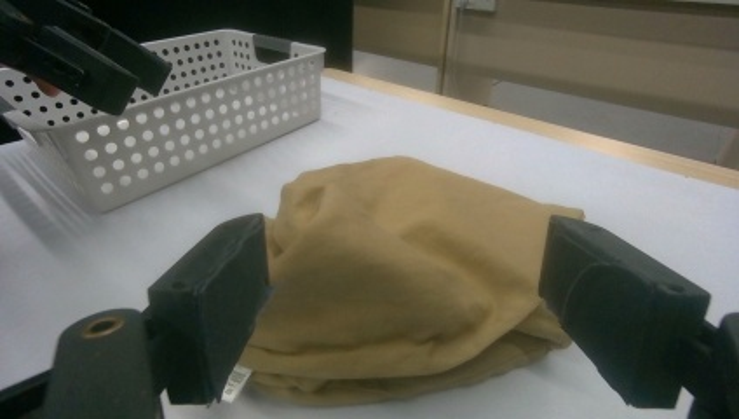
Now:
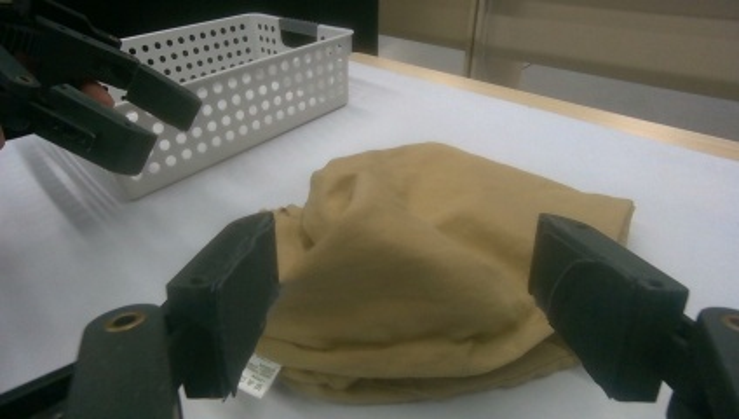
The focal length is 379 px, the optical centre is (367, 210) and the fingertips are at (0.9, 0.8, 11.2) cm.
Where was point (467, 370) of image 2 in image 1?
[428, 369]
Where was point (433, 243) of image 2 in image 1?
[395, 251]
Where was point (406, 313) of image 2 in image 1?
[371, 316]
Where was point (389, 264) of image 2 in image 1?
[353, 270]
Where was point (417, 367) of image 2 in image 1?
[382, 368]
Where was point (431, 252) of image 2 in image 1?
[393, 258]
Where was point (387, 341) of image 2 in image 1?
[353, 343]
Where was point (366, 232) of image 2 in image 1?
[331, 241]
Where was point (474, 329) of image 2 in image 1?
[434, 330]
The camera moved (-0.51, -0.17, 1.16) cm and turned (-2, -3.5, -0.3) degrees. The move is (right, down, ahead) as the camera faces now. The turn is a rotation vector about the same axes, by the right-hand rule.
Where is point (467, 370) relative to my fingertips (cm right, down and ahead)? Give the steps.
Same point in image 1: (428, 369)
Lens distortion: small
Without the rotation = (428, 369) rotated by (2, 3.5, 0.3) degrees = (450, 356)
Shift in x = 450 - 467 = -17 px
Pixels from centre = 450 - 367 = 83 px
Depth = (focal length * move right - pixels from centre * move ahead) / shift = (379 * (-0.51) - 83 * 1.16) / (-17) = (-193.29 - 96.28) / (-17) = -289.57 / (-17) = 17.0 cm
Right of the camera = (x - centre x) * depth / focal length = (467 - 367) * 17.0 / 379 = 4.5 cm
Down from the camera = (y - centre y) * depth / focal length = (370 - 210) * 17.0 / 379 = 7.2 cm
Offset = (right, down, depth) - fingertips = (4.5, 7.2, 17.0) - (0.9, 0.8, 11.2) = (3.6, 6.4, 5.8) cm
Between the fingers? no
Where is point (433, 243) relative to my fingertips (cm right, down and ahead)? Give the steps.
Same point in image 1: (395, 251)
Lens distortion: small
Without the rotation = (395, 251) rotated by (2, 3.5, 0.3) degrees = (418, 238)
Shift in x = 418 - 433 = -15 px
Pixels from centre = 418 - 367 = 51 px
Depth = (focal length * move right - pixels from centre * move ahead) / shift = (379 * (-0.51) - 51 * 1.16) / (-15) = (-193.29 - 59.16) / (-15) = -252.45 / (-15) = 16.8 cm
Right of the camera = (x - centre x) * depth / focal length = (433 - 367) * 16.8 / 379 = 2.9 cm
Down from the camera = (y - centre y) * depth / focal length = (243 - 210) * 16.8 / 379 = 1.5 cm
Offset = (right, down, depth) - fingertips = (2.9, 1.5, 16.8) - (0.9, 0.8, 11.2) = (2.0, 0.7, 5.6) cm
Between the fingers? no
